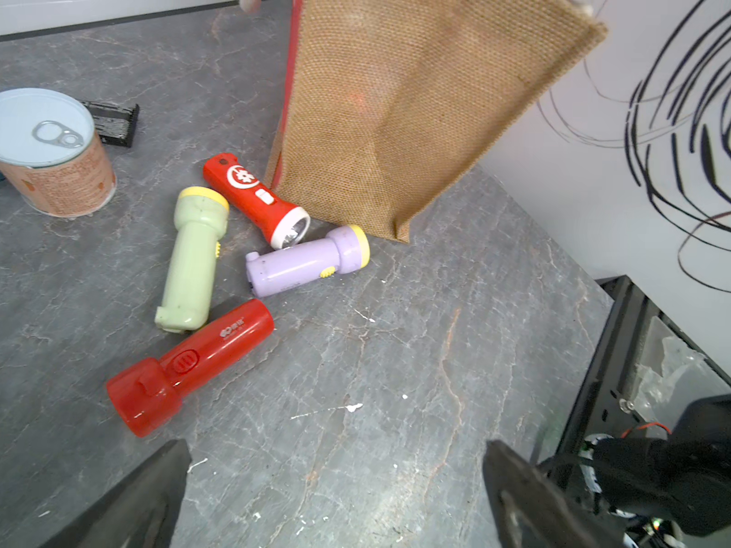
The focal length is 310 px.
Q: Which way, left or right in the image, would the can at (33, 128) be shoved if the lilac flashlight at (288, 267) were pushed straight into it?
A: left
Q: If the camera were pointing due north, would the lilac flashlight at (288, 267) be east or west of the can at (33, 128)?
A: east
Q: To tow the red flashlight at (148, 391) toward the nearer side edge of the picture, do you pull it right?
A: no
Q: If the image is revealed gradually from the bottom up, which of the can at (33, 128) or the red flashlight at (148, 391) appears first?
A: the red flashlight
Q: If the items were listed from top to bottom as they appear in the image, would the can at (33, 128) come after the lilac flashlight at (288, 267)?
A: no
